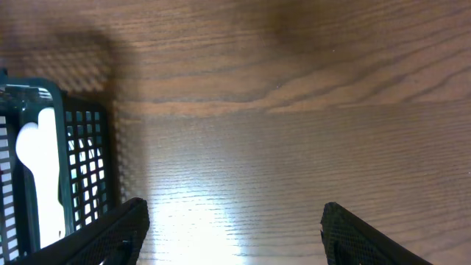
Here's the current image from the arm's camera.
- how far away is the black basket at pixel (93, 187) from the camera in this shot
[A] 23.0cm
[B] 32.7cm
- A
- gap between jaw tips and the white plastic utensil handle at pixel (37, 140)?
[A] 27.2cm
[B] 14.3cm
- A
- Does the end effector need a leftward or rightward shift to align with the black basket at pixel (93, 187)?
[A] right
[B] left
- B
